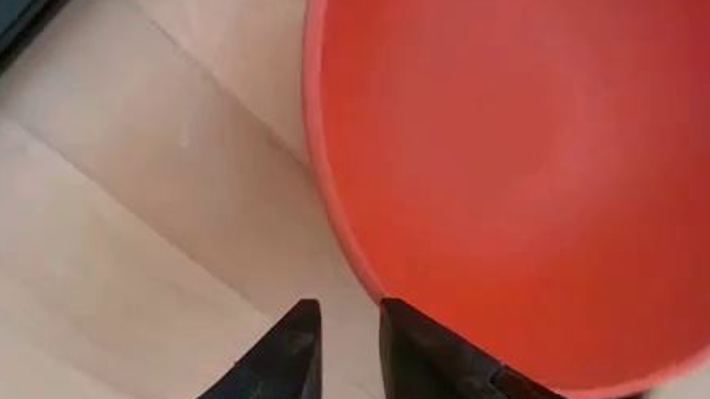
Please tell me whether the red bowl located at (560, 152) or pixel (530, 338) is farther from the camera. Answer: red bowl located at (560, 152)
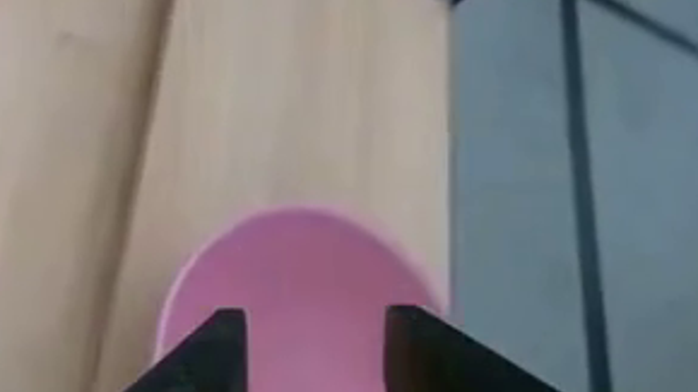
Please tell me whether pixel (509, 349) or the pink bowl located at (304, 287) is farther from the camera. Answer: pixel (509, 349)
